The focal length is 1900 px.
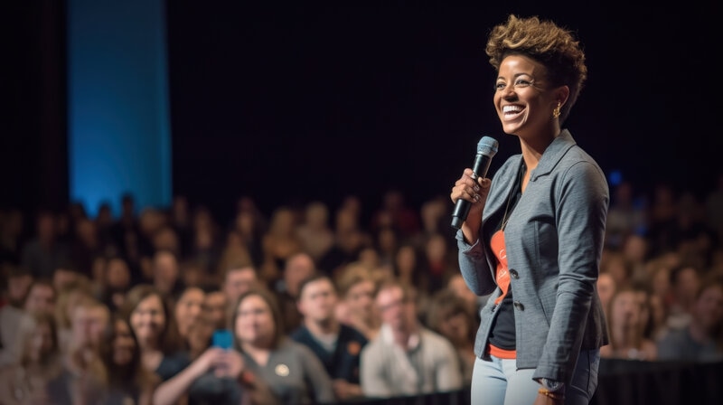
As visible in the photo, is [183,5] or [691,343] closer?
[691,343]

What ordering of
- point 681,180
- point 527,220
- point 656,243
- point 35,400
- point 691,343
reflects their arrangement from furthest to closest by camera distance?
point 681,180
point 656,243
point 691,343
point 35,400
point 527,220

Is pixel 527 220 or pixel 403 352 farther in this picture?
pixel 403 352

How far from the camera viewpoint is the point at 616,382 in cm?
758

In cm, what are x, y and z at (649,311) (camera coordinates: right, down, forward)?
(158, 60, 1041)

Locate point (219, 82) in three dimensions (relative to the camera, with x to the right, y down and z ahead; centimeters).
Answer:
(-182, -153, 2433)

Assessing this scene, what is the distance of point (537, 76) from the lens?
12.3 feet

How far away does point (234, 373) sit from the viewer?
318 inches

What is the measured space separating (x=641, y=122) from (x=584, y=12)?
6.89 meters

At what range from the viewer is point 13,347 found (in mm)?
9781

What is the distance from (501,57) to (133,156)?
64.9 feet

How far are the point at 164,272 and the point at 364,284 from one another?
221cm

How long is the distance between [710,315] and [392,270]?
3842 mm

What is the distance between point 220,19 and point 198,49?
0.48m

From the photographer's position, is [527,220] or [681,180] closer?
[527,220]

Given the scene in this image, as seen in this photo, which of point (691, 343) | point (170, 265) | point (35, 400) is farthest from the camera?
point (170, 265)

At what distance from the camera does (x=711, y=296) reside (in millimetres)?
10151

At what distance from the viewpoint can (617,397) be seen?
7597 mm

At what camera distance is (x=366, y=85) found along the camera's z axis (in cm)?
2384

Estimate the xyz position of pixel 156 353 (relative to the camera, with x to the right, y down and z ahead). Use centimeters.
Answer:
(-95, 70, 878)

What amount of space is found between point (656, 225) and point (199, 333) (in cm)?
787

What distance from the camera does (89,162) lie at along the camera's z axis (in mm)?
23488

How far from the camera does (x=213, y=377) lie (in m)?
8.09
